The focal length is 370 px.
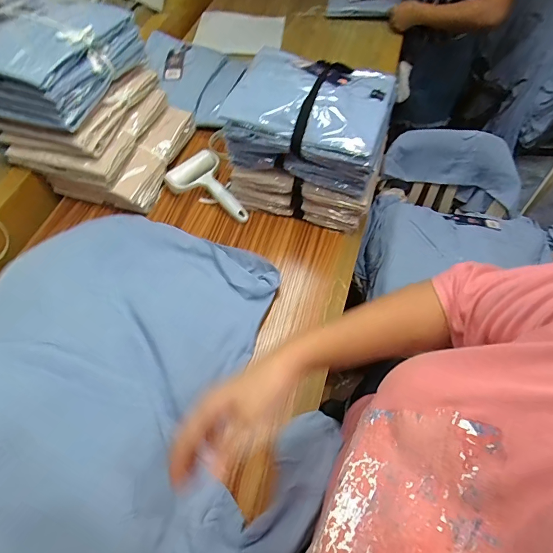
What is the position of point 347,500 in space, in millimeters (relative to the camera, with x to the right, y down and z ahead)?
(51, 163, 268)

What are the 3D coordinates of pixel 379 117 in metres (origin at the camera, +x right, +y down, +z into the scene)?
(0.163, -0.252, 0.585)

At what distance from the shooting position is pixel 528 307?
11.03 inches

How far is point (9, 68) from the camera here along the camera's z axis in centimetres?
55.4

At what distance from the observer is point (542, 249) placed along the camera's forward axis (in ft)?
3.35

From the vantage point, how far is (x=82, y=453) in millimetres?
446

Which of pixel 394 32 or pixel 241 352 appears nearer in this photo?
pixel 241 352

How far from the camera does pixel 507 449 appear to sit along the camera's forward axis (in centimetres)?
20.1

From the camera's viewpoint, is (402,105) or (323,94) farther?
(402,105)

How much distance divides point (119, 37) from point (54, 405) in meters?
0.65

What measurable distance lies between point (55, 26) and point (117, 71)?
0.11m

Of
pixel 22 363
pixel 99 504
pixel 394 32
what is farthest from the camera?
pixel 394 32

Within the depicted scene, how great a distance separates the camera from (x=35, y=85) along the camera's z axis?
54.8cm

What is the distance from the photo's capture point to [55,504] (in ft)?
1.34

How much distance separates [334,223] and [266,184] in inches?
5.89

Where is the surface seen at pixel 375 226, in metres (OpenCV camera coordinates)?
(0.261, -0.133, 0.969)

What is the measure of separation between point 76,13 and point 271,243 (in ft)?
1.74

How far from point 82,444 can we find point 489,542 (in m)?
0.44

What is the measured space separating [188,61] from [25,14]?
375 millimetres

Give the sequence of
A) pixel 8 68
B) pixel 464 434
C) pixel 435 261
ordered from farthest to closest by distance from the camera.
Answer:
pixel 435 261 > pixel 8 68 > pixel 464 434

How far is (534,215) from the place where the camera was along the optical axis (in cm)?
167.0

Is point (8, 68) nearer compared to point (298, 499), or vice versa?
point (298, 499)

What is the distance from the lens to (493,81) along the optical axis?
55.56 inches
